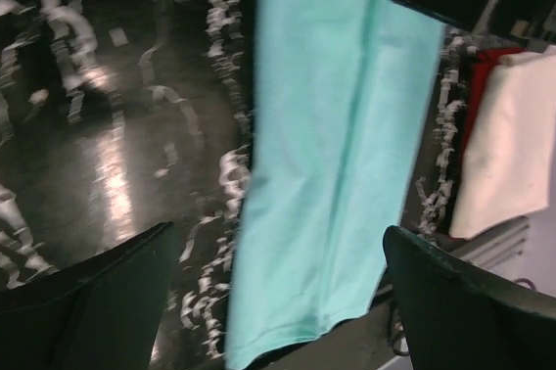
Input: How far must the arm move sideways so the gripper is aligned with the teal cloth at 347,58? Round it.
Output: 6 centimeters right
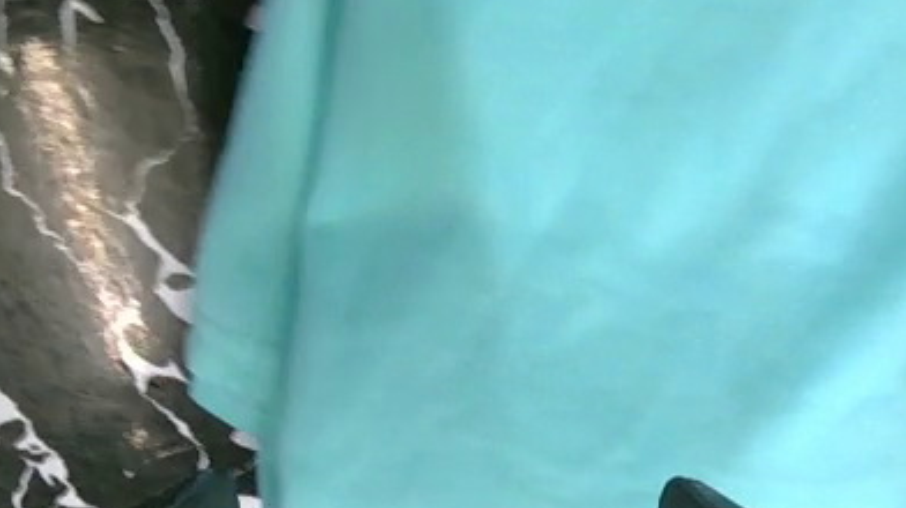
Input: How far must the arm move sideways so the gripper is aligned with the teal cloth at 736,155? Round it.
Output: 7 centimeters right
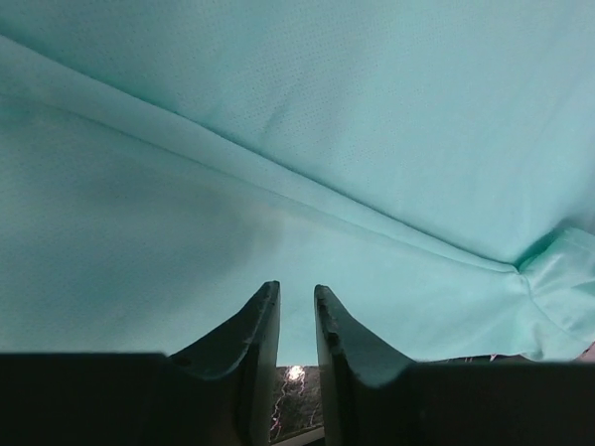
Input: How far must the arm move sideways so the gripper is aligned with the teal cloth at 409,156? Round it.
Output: 5 centimeters right
